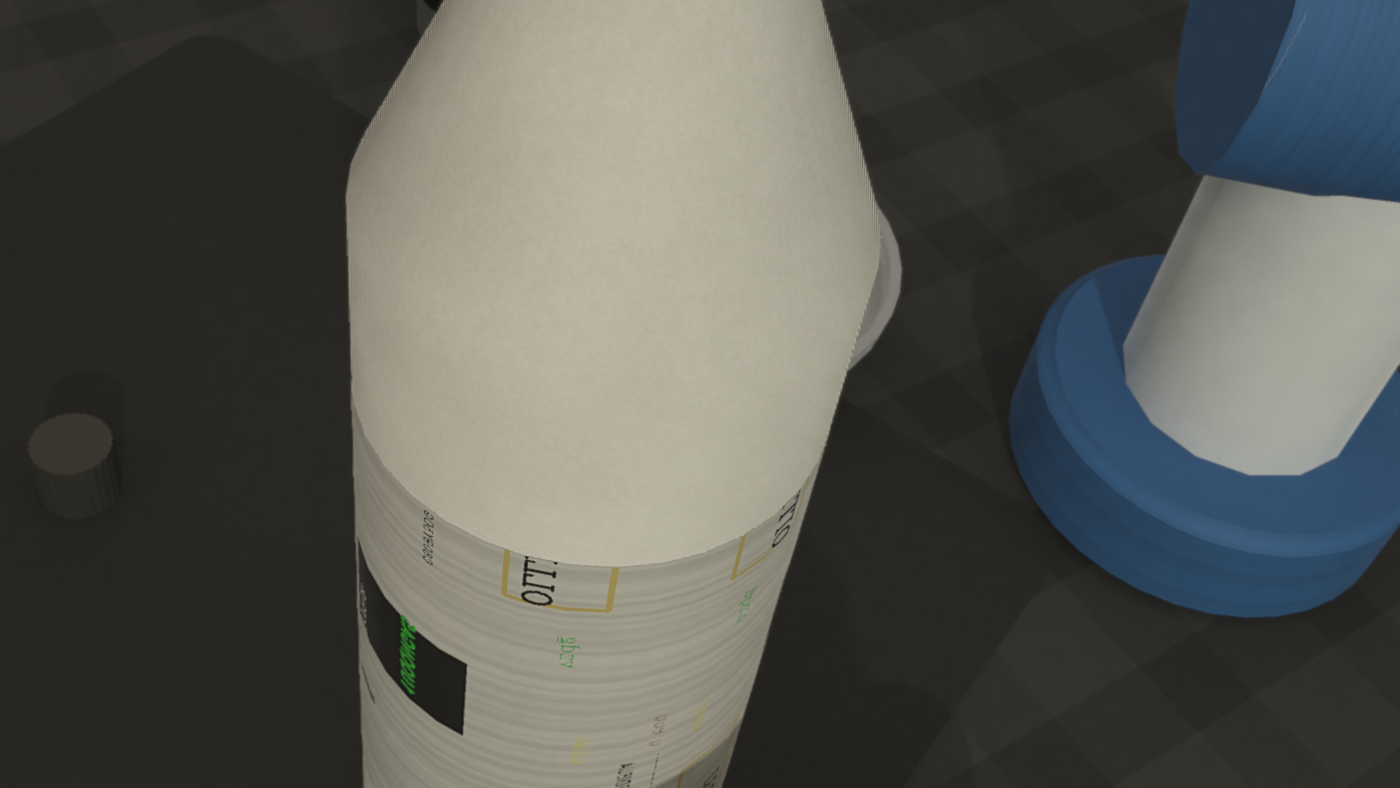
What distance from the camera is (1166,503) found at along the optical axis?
41.6 cm

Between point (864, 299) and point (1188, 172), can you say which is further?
point (1188, 172)

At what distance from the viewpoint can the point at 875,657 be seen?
41.5 cm

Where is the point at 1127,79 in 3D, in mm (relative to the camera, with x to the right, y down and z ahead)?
(152, -112, 593)

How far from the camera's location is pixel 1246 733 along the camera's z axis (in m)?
0.42

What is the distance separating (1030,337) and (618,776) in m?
0.25

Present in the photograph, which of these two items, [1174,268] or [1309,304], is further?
[1174,268]

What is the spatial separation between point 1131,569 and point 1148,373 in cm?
5.1

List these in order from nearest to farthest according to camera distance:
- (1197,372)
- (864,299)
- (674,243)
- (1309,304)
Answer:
(674,243)
(864,299)
(1309,304)
(1197,372)

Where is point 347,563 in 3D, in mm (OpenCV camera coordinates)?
(-87, 42, 412)

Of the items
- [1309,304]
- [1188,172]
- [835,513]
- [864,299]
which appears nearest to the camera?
[864,299]

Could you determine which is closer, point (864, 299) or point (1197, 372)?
point (864, 299)

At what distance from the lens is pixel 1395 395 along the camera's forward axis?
452 mm

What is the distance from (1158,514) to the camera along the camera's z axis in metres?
0.42

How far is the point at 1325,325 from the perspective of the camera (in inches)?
15.18

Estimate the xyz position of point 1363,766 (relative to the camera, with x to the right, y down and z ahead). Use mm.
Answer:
(165, 93, 414)

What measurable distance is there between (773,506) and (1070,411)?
205mm

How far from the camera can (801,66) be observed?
0.20 meters

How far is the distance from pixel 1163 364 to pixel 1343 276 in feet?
0.19

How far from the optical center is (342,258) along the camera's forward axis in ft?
1.58

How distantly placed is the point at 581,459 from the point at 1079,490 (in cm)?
24.1

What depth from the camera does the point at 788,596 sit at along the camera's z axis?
42.4cm

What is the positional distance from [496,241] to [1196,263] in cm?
24.6
